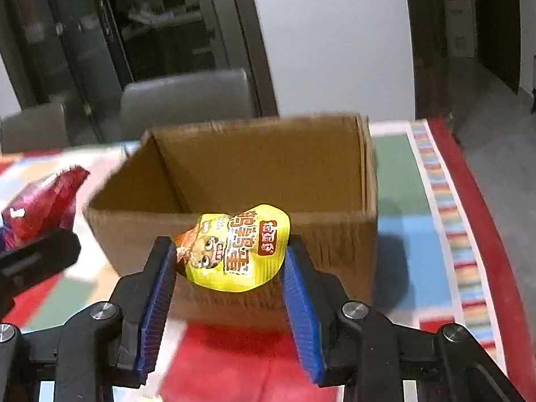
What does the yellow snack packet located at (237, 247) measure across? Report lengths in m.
Approx. 0.038 m
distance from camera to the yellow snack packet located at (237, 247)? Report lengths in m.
Approx. 0.113 m
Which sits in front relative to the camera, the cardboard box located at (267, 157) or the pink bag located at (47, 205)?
The pink bag
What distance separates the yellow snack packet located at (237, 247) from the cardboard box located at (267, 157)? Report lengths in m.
Approx. 0.252 m
